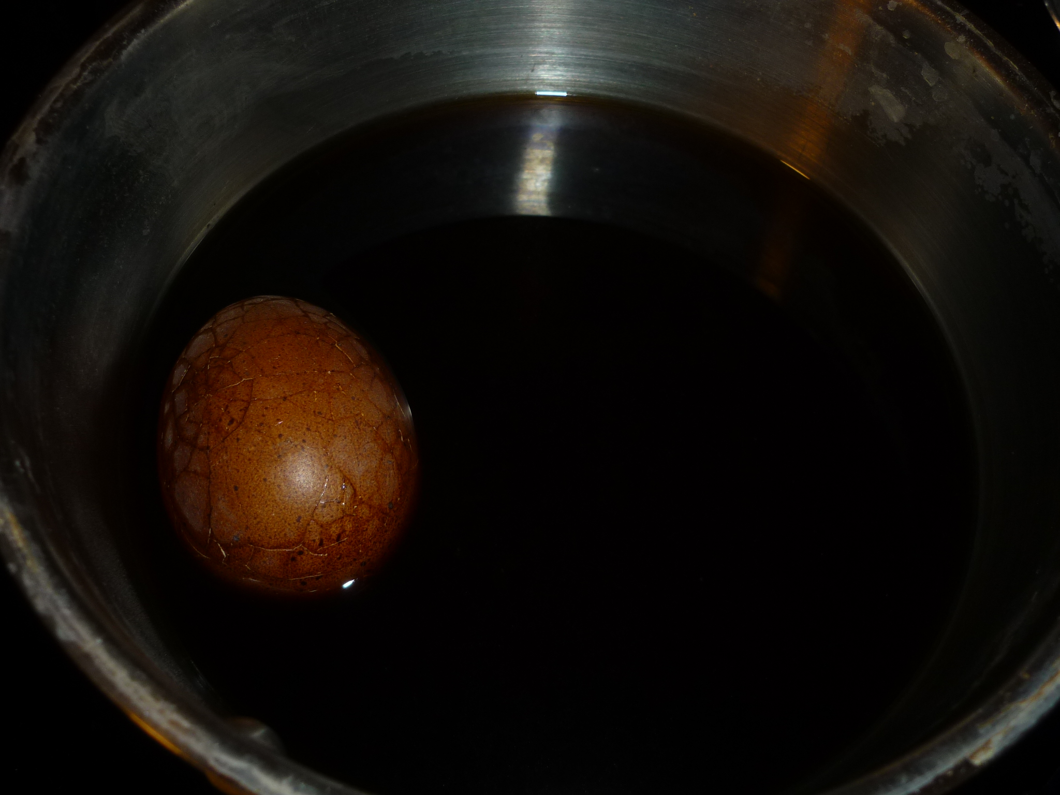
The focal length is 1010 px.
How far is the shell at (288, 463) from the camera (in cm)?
17.7
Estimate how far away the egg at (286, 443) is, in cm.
17.7
